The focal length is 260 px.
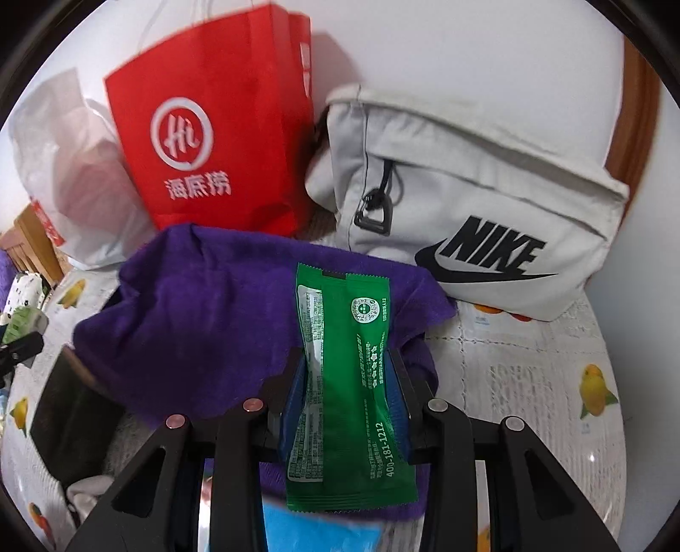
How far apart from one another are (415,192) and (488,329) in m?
0.150

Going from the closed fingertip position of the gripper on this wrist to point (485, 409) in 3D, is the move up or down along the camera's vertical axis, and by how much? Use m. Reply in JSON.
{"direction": "down", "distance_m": 0.064}

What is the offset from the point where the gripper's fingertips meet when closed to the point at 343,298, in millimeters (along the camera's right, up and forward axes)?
(-2, 32, 1)

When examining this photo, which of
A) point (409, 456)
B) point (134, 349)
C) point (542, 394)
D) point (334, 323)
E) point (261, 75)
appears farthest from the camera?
point (134, 349)

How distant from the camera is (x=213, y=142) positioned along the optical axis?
0.205m

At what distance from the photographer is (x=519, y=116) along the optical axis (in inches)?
9.45

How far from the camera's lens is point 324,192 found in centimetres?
25.5

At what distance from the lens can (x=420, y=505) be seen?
0.115 meters

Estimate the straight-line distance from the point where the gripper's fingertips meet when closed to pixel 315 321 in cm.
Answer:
2.7

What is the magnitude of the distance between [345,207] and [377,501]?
228 millimetres

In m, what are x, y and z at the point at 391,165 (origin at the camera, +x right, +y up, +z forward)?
(0.037, 0.100, 0.193)

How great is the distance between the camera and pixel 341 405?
102mm

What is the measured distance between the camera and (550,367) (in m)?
0.198

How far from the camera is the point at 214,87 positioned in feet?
0.532

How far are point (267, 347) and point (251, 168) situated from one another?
0.173m

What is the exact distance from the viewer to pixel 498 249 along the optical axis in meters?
0.193

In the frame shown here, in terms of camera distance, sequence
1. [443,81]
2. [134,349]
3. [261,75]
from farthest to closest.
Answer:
[443,81], [134,349], [261,75]

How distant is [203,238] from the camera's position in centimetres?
27.7

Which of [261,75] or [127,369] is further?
[127,369]

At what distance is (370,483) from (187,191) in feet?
1.052

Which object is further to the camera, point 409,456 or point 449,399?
point 449,399

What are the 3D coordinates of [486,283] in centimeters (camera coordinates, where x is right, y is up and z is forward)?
(12.9, 0.5, 21.6)

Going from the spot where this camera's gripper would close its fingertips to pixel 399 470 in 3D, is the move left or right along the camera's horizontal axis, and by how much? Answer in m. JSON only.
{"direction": "right", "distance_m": 0.020}

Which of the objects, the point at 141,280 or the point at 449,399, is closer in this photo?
the point at 449,399

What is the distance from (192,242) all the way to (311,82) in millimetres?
247

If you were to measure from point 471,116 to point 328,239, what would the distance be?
0.713 ft

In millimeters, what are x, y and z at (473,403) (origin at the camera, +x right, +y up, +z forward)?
(106, -95, 183)
